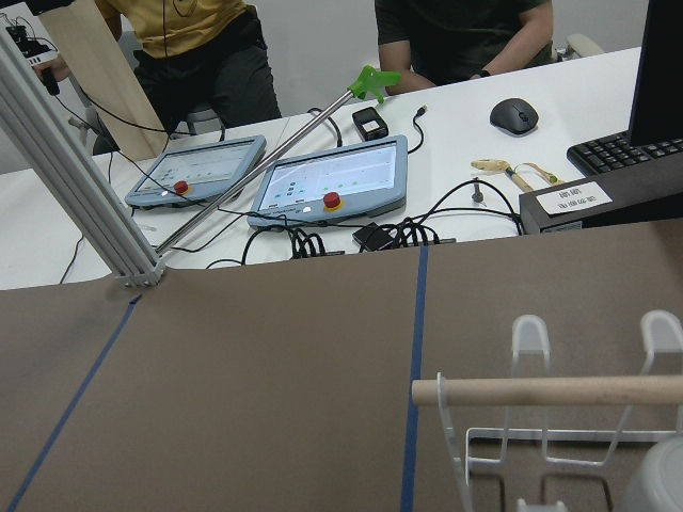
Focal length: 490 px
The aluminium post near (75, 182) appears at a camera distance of 23.1 inches.
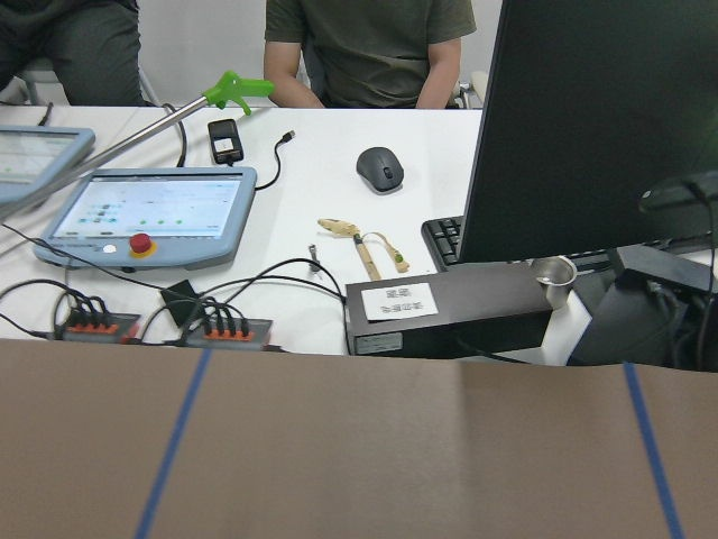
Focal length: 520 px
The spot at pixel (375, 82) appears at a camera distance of 51.2 inches.
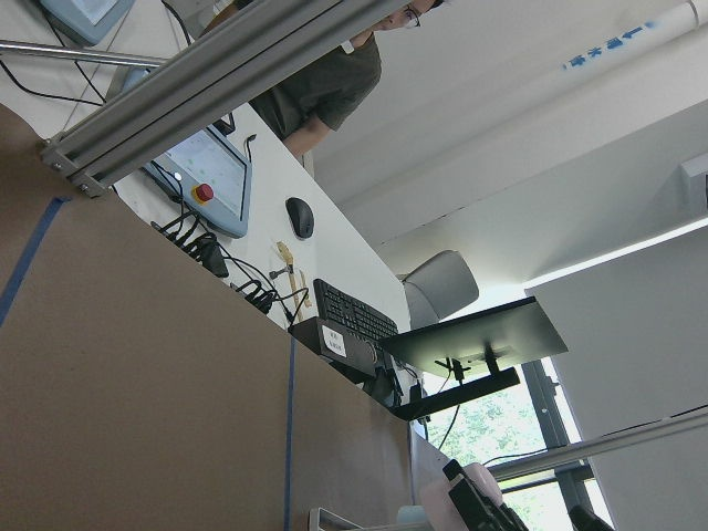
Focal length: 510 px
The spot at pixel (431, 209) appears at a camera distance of 94.9 inches.
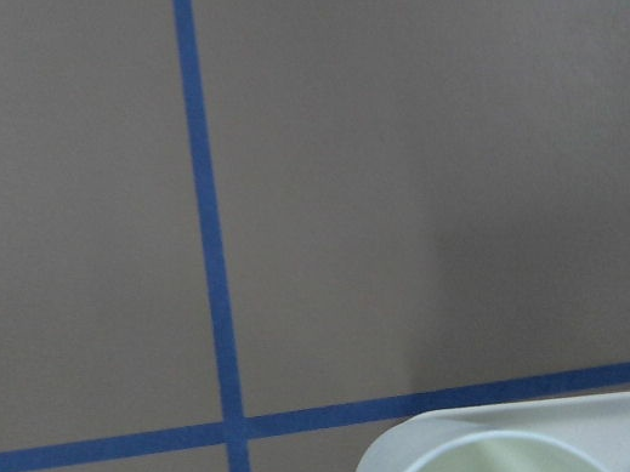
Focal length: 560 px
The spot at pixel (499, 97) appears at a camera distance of 13.7 inches.
